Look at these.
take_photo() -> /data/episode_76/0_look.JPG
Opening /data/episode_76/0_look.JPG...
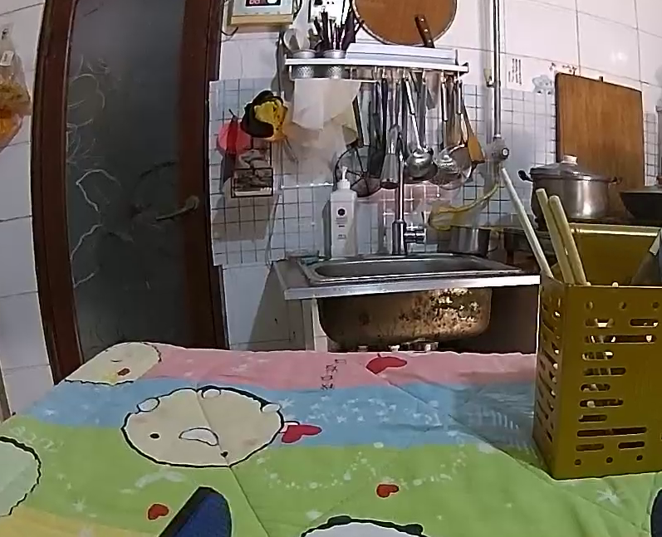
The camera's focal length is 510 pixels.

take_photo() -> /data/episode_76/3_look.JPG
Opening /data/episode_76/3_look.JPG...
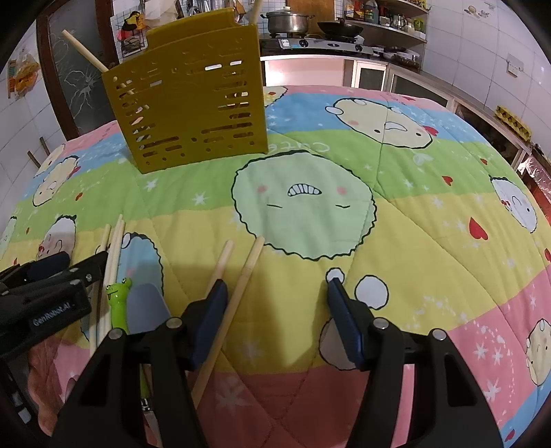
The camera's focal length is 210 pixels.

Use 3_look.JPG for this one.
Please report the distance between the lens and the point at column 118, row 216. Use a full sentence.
The image puts the point at column 118, row 216 at a depth of 0.5 feet.
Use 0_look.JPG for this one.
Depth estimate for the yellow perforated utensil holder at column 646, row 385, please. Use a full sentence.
Relative to the camera, the yellow perforated utensil holder at column 646, row 385 sits at a depth of 0.9 feet.
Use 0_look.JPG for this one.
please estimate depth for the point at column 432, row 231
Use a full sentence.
From the lens, the point at column 432, row 231 is about 5.4 feet away.
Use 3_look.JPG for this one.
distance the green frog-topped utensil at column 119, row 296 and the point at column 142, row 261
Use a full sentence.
The Euclidean distance from the green frog-topped utensil at column 119, row 296 to the point at column 142, row 261 measures 0.1 feet.
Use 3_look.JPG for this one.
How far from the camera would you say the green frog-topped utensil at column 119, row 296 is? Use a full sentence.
The green frog-topped utensil at column 119, row 296 sits 0.3 feet from the camera.
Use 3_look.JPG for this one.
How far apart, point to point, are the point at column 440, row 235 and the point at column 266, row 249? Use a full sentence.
The direct distance between the point at column 440, row 235 and the point at column 266, row 249 works out to 0.4 feet.
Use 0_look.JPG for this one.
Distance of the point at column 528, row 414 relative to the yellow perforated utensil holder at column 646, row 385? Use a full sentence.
The distance from the yellow perforated utensil holder at column 646, row 385 to the point at column 528, row 414 is 0.4 feet.
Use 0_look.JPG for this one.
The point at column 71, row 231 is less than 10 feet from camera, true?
Yes.
